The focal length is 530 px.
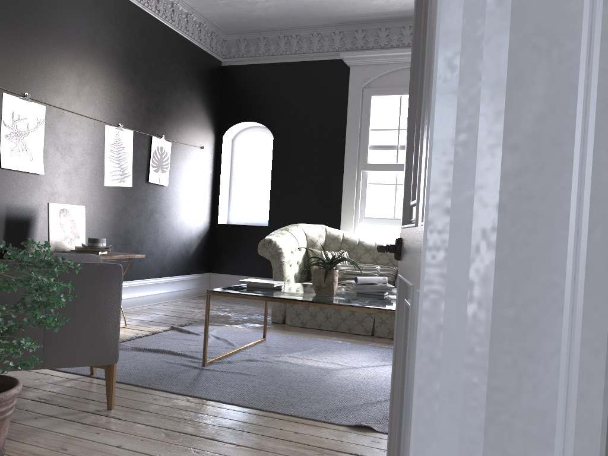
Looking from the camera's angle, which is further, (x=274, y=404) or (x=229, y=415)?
(x=274, y=404)

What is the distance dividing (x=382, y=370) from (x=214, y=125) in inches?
200

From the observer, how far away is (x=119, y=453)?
2.33 meters

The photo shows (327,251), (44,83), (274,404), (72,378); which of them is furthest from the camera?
(327,251)

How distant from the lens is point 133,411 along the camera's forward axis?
286cm

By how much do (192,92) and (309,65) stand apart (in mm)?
1696

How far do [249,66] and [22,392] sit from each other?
592 centimetres

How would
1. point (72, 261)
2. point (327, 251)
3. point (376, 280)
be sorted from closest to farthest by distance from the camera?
point (72, 261) → point (376, 280) → point (327, 251)

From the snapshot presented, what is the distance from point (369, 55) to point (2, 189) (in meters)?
4.67

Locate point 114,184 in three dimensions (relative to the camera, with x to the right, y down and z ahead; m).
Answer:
(-2.12, -0.60, 5.90)

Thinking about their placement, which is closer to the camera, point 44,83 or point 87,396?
point 87,396

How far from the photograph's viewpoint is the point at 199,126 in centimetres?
747

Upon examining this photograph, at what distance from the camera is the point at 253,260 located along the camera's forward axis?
7750 millimetres

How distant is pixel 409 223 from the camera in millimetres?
1652

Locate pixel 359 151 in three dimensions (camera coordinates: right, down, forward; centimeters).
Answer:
(75, -117, 712)

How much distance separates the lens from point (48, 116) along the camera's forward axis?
4986 millimetres

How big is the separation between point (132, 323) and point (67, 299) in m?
2.72

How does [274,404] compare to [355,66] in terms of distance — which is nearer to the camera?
[274,404]

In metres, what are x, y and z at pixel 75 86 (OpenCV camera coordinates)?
(-2.29, -1.52, 5.27)

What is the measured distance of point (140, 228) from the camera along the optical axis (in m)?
6.37

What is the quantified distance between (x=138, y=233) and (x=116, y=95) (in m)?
1.60

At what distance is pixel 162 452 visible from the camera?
237cm

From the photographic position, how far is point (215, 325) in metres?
5.48
